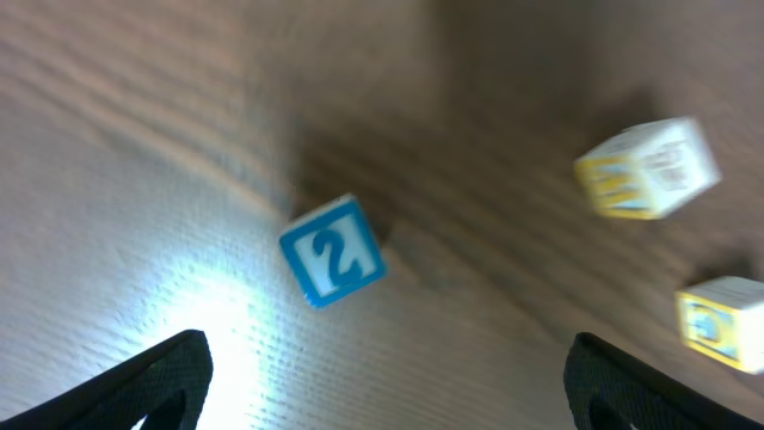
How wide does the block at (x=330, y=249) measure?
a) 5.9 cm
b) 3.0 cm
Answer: b)
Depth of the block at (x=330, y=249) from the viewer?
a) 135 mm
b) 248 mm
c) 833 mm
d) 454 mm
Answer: a)
